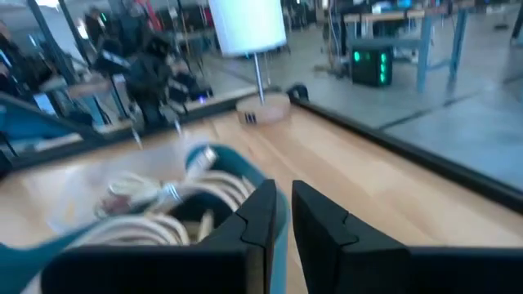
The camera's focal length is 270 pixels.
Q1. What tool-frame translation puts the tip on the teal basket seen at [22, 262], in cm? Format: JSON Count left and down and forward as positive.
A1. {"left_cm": 26.3, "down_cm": 15.9, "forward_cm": 12.2}

